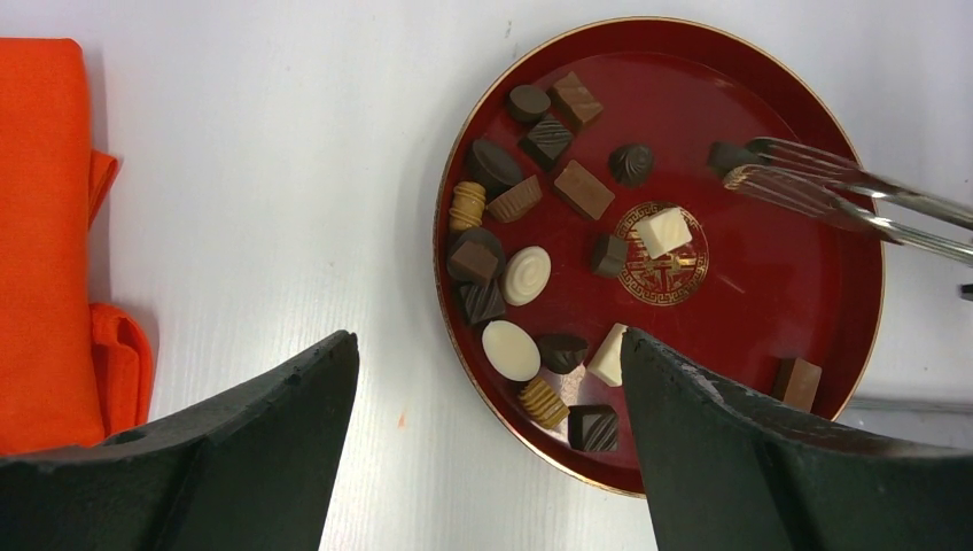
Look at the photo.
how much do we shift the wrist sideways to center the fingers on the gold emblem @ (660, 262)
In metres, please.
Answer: 0.112 m right.
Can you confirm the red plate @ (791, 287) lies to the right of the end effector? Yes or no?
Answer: Yes.
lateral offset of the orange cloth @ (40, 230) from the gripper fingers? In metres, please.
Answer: 0.231 m left.
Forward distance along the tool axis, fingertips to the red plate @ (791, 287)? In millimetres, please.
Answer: 130 mm.
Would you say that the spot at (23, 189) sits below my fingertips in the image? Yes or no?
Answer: No.
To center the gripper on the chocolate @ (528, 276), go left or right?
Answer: Right.
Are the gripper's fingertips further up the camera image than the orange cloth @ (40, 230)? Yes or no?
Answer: No.
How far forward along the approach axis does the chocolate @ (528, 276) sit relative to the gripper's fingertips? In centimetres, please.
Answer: 11.0 cm.
